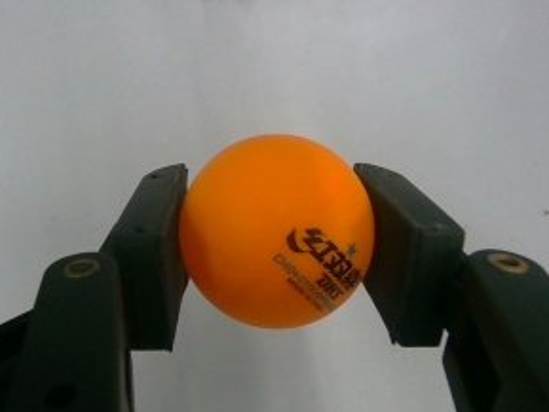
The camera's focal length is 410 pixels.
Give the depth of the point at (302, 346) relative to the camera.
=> About 181 mm
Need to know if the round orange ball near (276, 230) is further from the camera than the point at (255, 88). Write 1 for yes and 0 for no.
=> 0
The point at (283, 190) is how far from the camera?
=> About 85 mm
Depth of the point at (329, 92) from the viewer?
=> About 190 mm
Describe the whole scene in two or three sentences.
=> An orange ball with dark printed markings is held between two dark gripper jaws, one on the left and one on the right. The background is a plain, pale grey surface with little else on it.
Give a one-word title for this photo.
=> Grip
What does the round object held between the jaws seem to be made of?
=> It seems to be made of smooth plastic.
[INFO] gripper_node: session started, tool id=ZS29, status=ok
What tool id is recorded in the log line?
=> The tool id recorded is ZS29.
